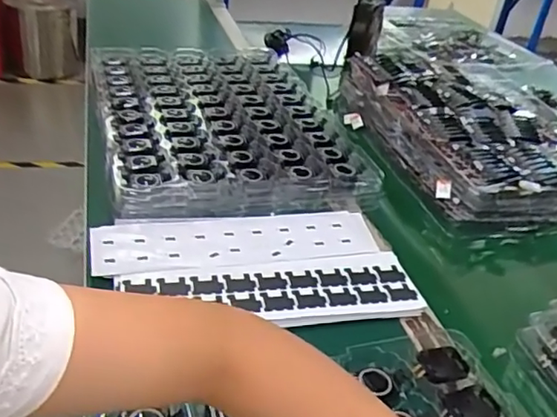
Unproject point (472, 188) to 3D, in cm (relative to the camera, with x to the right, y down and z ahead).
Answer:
(24.2, -2.5, 73.3)

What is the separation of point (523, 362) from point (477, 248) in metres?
0.216

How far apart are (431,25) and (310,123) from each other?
2.584 ft

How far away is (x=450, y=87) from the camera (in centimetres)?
94.6

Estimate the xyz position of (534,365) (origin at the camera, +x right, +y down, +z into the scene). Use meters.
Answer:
(0.242, 0.149, 0.556)

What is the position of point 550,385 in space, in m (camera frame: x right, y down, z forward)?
(0.251, 0.163, 0.542)

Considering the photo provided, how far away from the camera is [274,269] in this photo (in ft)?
1.995

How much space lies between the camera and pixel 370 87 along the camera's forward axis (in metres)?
0.941

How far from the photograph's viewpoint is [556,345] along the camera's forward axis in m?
0.535

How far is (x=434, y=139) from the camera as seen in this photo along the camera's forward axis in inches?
31.33

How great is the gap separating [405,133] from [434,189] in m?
0.125

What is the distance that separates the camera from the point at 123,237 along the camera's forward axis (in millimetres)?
622

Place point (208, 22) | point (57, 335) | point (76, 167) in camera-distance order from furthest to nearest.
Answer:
point (76, 167), point (208, 22), point (57, 335)

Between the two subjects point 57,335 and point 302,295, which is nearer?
point 57,335

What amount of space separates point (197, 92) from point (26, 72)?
2.003 metres

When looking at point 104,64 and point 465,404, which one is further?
point 104,64

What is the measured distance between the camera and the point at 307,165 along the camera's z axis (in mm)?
750

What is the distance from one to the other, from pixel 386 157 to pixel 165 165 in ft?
1.210

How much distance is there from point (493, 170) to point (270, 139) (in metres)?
0.287

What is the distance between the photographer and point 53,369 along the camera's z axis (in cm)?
26.1

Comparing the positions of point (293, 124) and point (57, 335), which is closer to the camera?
point (57, 335)

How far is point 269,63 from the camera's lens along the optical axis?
3.289ft

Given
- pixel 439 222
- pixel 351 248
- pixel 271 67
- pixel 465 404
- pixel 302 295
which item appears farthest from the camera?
pixel 271 67
